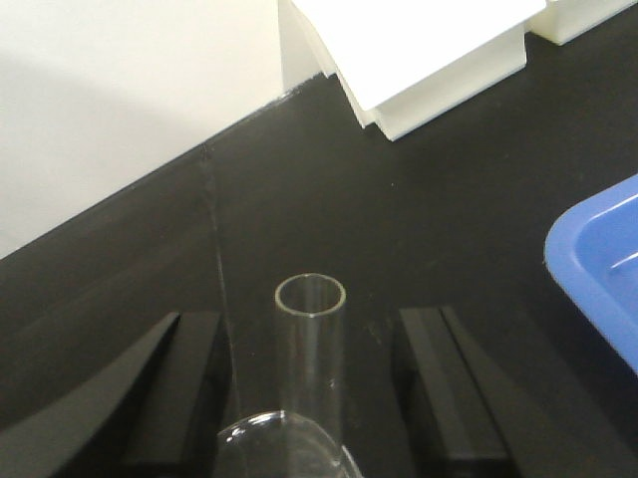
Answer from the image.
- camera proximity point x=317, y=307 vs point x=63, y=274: point x=317, y=307
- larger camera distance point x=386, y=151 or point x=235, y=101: point x=235, y=101
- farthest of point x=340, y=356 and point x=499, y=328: point x=499, y=328
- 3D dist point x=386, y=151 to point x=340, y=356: 31.2 centimeters
